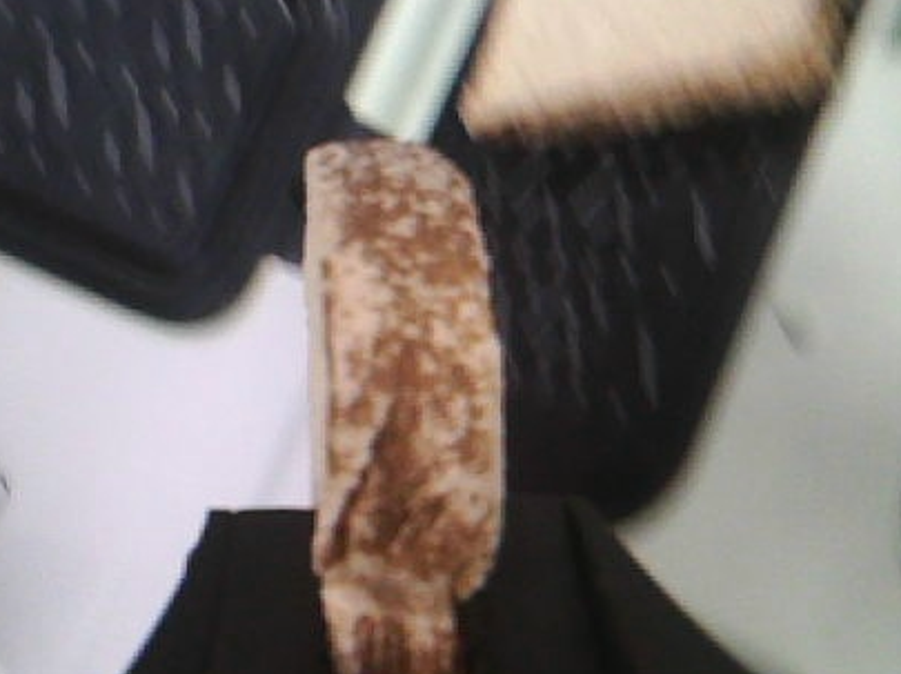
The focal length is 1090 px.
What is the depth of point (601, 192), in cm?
29.4
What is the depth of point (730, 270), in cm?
25.1
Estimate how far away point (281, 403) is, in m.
0.45
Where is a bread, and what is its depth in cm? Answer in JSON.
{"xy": [408, 390], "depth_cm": 10.3}
